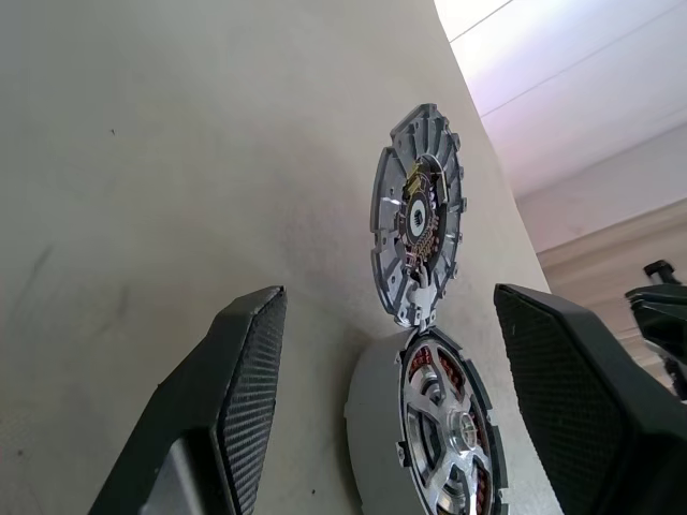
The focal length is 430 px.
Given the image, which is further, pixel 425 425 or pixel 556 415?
pixel 425 425

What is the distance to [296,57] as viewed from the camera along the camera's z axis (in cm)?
24.4

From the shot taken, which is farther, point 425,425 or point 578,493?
point 425,425

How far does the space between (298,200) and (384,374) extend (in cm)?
8.8

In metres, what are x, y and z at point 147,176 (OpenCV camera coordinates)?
(-0.063, -0.027, 0.132)

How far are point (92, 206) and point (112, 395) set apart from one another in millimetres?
52

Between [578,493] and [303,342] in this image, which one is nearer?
[578,493]

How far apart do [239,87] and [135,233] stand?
9.8cm

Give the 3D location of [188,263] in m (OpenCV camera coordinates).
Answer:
(-0.050, 0.001, 0.133)

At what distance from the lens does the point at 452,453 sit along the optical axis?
16.7 cm

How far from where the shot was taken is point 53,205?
10.7 centimetres

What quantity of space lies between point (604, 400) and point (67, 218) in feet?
0.412

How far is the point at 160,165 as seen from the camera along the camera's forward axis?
0.138 meters

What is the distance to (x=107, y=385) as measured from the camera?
0.102 meters

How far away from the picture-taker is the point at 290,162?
0.654 feet

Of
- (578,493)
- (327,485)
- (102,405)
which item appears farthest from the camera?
(327,485)

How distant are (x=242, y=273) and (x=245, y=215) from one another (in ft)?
0.083

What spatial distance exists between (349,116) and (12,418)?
9.25 inches

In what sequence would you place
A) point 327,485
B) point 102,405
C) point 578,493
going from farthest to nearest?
point 327,485 → point 102,405 → point 578,493

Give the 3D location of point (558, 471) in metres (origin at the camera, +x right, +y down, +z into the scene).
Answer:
(0.038, 0.038, 0.075)

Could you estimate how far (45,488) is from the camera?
8.5cm

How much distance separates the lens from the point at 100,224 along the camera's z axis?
0.377 ft

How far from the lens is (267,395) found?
0.089 m
